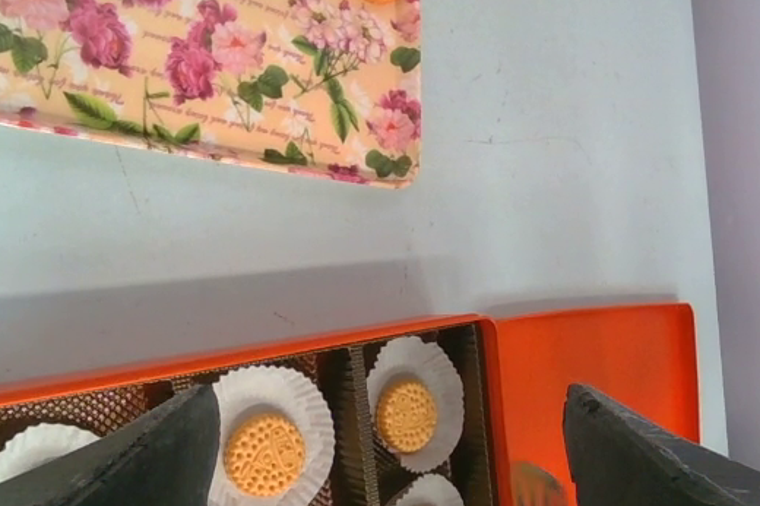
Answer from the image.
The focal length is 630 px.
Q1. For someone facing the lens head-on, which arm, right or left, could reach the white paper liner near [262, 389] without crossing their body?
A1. right

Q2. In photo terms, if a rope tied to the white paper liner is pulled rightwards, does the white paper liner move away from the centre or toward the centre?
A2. toward the centre

